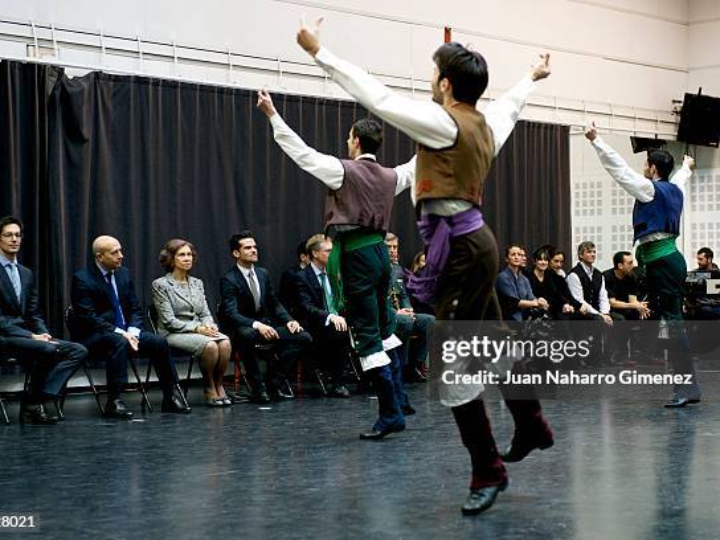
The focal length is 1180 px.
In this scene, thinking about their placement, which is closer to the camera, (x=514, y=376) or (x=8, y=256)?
(x=514, y=376)

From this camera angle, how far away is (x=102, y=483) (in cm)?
438

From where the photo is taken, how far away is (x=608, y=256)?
12077mm

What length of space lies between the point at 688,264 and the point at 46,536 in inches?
407

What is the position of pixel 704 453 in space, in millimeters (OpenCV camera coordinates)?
(1444, 768, 4942)

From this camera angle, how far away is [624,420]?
244 inches

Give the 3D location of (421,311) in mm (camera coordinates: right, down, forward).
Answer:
(476, 323, 9120)

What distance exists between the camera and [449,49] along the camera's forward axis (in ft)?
12.4

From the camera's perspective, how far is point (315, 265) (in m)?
8.29

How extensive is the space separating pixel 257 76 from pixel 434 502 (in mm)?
5553

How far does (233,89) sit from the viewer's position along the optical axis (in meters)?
8.58

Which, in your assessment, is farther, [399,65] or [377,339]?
[399,65]

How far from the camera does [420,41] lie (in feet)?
33.3

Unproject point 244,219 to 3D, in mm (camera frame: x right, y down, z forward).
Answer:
(-848, -373, 8620)

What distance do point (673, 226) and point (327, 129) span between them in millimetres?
3367

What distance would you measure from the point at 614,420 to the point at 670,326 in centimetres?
81

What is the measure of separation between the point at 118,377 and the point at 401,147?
12.7 ft

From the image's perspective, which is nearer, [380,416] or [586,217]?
[380,416]

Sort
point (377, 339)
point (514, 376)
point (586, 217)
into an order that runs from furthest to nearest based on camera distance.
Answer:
point (586, 217), point (377, 339), point (514, 376)

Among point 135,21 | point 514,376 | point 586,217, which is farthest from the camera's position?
point 586,217

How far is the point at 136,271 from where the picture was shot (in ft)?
26.1

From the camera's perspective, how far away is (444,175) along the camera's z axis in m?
3.75

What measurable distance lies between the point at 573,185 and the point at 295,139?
6.69m
